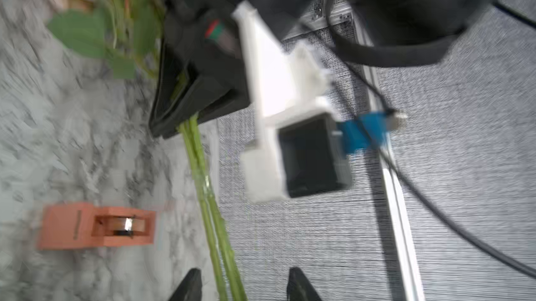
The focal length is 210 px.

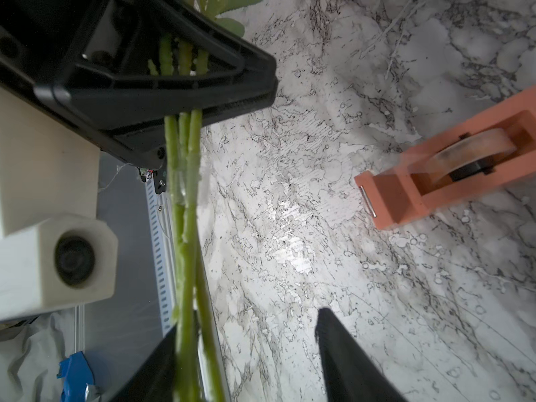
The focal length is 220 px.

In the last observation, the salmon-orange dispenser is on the right.
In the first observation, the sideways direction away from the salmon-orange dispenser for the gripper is right.
